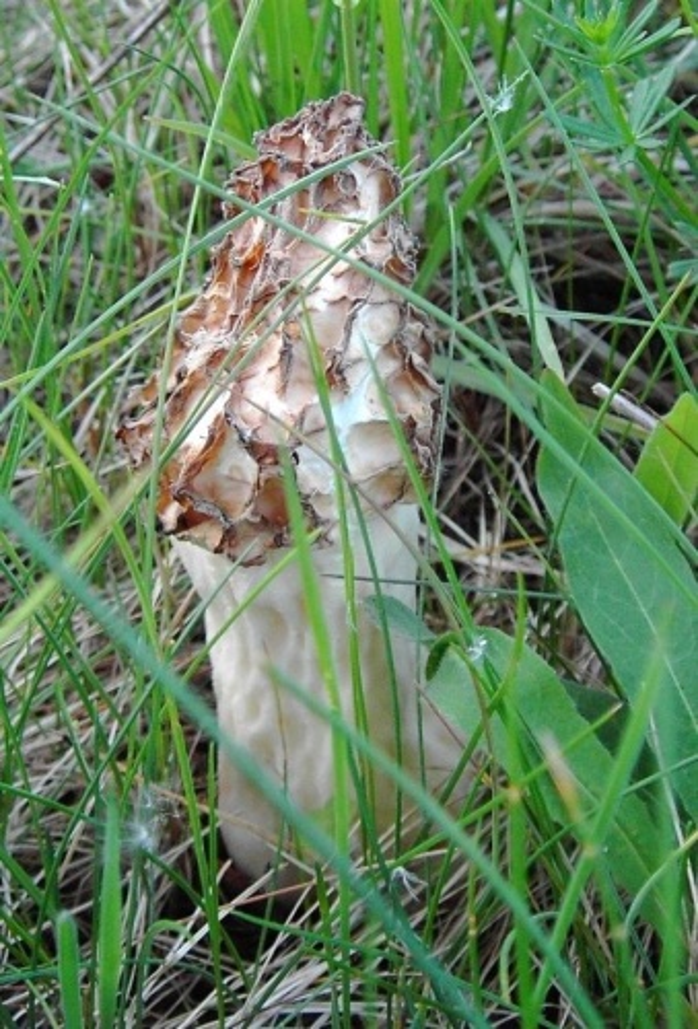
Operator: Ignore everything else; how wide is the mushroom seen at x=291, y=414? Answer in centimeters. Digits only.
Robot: 5.2
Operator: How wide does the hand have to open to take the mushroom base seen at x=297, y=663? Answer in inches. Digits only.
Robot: 1.7
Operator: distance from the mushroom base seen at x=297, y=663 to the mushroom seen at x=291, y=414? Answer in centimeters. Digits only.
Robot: 5.2
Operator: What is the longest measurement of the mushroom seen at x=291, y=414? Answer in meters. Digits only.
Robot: 0.134
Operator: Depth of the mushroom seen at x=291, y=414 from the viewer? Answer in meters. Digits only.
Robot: 0.358
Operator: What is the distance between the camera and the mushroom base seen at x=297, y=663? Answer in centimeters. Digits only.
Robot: 38.5
